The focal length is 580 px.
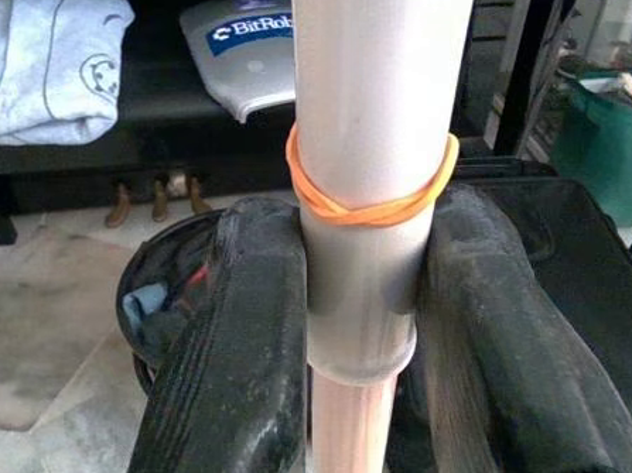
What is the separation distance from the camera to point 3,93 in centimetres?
60.1

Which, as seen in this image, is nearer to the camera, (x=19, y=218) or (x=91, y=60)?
(x=91, y=60)

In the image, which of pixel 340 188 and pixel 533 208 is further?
pixel 533 208

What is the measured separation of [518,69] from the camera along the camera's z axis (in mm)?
923

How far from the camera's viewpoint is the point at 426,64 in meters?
0.064

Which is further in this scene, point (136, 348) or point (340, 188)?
point (136, 348)

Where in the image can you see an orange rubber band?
(371, 216)

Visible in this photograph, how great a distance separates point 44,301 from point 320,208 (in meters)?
1.045

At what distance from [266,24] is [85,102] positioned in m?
0.241

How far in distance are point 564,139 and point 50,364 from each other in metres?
1.044

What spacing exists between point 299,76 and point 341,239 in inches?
0.90

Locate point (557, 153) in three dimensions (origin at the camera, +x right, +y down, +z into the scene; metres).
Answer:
(0.510, -0.177, 1.195)

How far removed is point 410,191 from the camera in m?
0.074

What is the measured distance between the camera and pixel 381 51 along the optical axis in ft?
0.203

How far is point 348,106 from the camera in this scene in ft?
0.219

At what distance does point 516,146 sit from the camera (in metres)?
1.002

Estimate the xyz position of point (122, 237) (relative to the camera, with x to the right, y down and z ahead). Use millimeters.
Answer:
(-371, 1, 1101)

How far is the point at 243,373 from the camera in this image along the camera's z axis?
0.061 metres
